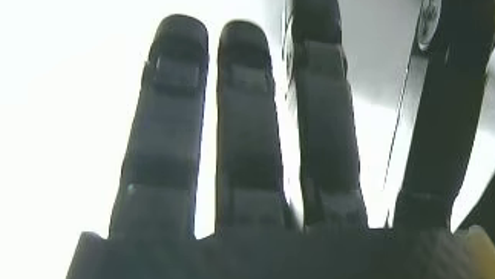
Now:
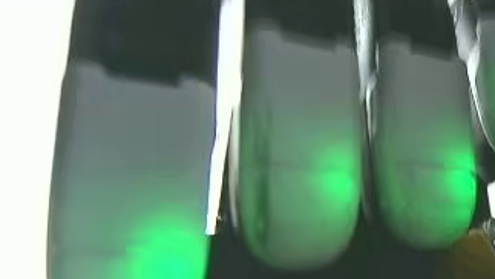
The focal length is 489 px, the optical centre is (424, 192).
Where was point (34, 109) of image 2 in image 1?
[7, 217]
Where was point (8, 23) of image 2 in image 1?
out of view
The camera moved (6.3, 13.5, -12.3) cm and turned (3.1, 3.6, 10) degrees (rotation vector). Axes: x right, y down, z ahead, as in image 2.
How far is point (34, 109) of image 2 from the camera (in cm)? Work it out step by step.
Same point in image 1: (7, 217)
Lens distortion: too large to triangulate
Depth ≈ 36.9 cm
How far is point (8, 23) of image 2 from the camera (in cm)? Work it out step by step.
Same point in image 1: out of view, so can't triangulate
Depth ≈ 34.5 cm
